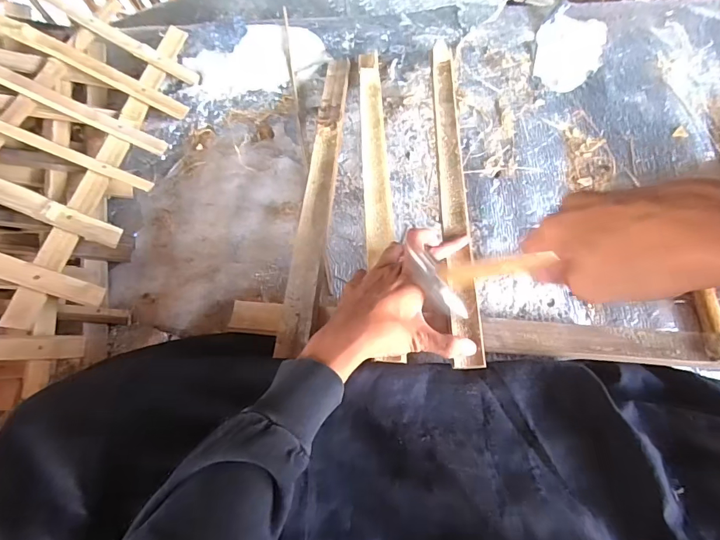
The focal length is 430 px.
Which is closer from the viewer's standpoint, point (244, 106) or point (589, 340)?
point (589, 340)

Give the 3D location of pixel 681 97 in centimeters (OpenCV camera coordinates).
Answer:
(48.7, -26.2, 64.5)

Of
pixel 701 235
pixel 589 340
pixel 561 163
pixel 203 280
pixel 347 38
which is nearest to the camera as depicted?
pixel 701 235

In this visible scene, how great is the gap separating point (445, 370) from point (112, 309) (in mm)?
427

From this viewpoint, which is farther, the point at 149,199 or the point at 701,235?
the point at 149,199

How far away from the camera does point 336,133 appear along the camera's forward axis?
0.598m

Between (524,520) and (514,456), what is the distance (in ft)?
0.179

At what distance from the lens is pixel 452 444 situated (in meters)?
0.379

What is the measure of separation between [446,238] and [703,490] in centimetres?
31.7

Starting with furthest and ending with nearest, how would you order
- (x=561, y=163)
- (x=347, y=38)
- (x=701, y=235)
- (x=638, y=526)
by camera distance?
(x=347, y=38)
(x=561, y=163)
(x=638, y=526)
(x=701, y=235)

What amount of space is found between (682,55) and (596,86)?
5.39 inches

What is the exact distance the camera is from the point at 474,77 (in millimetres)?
675

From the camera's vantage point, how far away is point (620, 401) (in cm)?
39.9

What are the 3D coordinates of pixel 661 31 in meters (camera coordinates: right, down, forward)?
(0.483, -0.381, 0.680)

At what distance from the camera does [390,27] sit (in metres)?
0.720

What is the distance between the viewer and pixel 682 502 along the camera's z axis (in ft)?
1.139

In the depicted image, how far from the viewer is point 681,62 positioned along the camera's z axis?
0.656 meters

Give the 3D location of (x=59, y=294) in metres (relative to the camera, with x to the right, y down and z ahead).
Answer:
(-0.339, 0.028, 0.481)

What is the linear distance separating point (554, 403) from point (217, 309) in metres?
0.410

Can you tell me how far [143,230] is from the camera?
0.604 meters

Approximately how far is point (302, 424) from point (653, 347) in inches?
14.03

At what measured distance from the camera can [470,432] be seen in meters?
0.389

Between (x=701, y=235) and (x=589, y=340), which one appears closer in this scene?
(x=701, y=235)
